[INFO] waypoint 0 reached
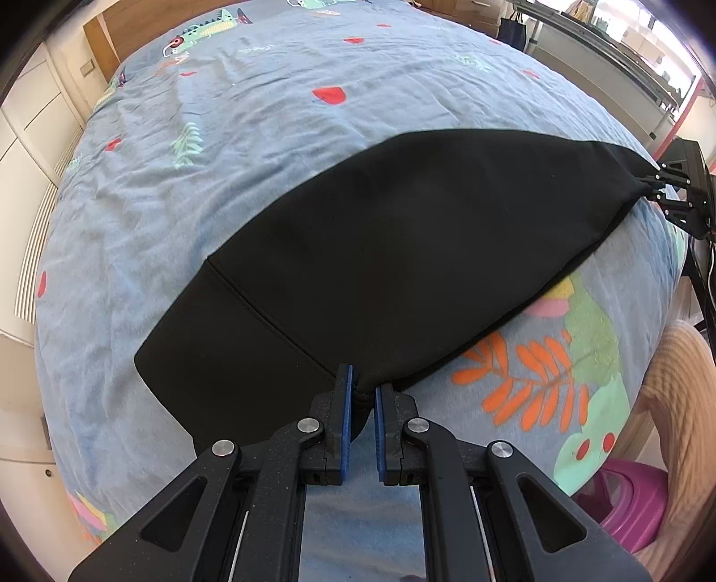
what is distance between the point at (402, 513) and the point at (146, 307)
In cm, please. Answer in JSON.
{"answer_cm": 23.6}
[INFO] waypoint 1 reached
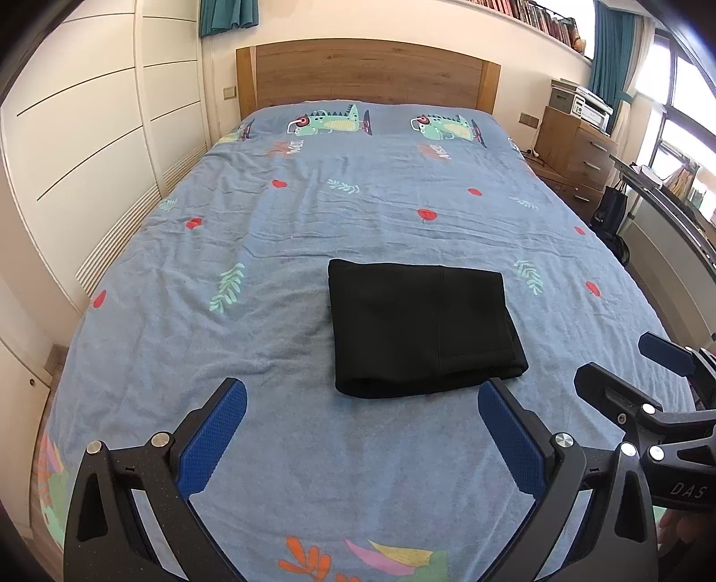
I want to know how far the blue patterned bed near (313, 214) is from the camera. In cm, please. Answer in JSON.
{"answer_cm": 53.3}
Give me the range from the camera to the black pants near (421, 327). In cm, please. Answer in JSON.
{"answer_cm": 30.1}
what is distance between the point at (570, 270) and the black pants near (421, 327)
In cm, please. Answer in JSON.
{"answer_cm": 46.5}
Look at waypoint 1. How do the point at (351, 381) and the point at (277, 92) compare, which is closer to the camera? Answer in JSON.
{"answer": "point at (351, 381)"}
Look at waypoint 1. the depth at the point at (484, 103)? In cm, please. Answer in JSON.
{"answer_cm": 126.0}
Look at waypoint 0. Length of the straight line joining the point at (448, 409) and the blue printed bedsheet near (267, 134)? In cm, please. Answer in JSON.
{"answer_cm": 28.4}
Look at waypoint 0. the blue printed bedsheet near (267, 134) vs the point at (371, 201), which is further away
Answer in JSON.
{"answer": "blue printed bedsheet near (267, 134)"}
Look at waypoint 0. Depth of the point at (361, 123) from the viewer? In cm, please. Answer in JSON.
{"answer_cm": 23.2}
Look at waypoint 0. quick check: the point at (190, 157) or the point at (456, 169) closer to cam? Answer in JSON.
{"answer": "point at (456, 169)"}
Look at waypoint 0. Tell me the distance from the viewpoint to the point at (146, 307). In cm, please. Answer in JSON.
{"answer_cm": 17.3}
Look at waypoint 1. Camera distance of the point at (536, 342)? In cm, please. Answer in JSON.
{"answer_cm": 35.1}
